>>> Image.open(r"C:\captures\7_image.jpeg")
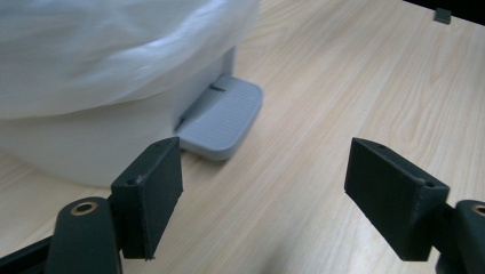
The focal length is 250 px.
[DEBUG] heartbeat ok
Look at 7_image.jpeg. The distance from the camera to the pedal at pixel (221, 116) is 16.4 centimeters.
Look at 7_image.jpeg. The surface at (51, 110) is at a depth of 8.6 centimeters.
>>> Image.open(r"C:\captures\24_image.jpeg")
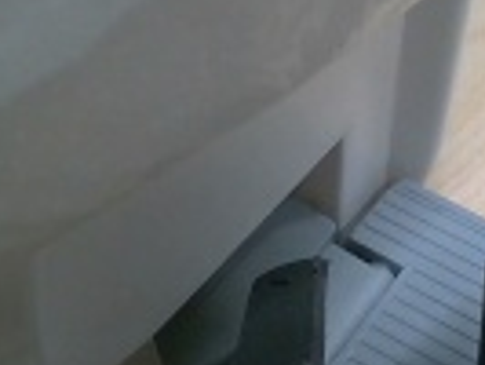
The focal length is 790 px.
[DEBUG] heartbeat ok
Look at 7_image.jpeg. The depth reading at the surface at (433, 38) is 31.9 centimeters.
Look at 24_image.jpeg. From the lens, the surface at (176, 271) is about 7.9 centimeters away.
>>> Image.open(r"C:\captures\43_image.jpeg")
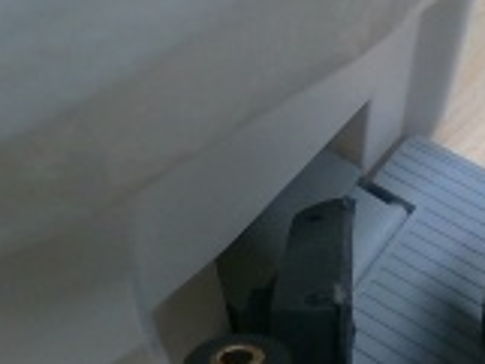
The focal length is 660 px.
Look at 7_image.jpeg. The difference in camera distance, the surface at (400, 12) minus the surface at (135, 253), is 28.9 centimeters.
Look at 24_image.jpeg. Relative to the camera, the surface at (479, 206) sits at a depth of 14.6 centimeters.
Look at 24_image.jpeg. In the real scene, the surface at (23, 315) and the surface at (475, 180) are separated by 11.5 centimeters, point to point.
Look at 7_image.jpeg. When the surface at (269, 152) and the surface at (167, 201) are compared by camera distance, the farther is the surface at (269, 152).
